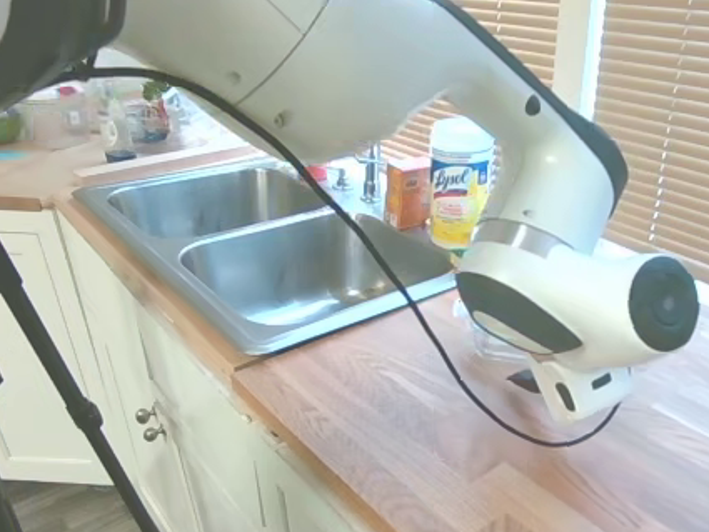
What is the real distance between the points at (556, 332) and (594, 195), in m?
0.11
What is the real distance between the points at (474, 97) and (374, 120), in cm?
12.4
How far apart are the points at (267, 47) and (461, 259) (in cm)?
23.8
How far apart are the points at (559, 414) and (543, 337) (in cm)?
20.4
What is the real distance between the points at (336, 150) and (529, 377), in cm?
43.3
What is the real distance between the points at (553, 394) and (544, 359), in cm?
8.6
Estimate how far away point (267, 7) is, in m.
0.29
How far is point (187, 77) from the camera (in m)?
0.32
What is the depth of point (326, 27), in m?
0.31
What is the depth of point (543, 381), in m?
0.68
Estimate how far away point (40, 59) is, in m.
0.23
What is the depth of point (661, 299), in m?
0.46
